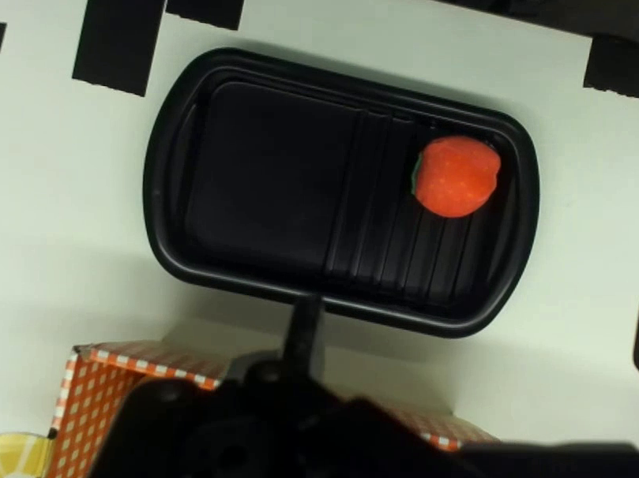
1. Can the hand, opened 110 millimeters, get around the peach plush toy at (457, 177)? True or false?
true
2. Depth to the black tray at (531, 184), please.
The camera is separated from the black tray at (531, 184) by 380 millimeters.
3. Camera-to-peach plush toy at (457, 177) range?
The camera sees the peach plush toy at (457, 177) at a depth of 352 millimeters.
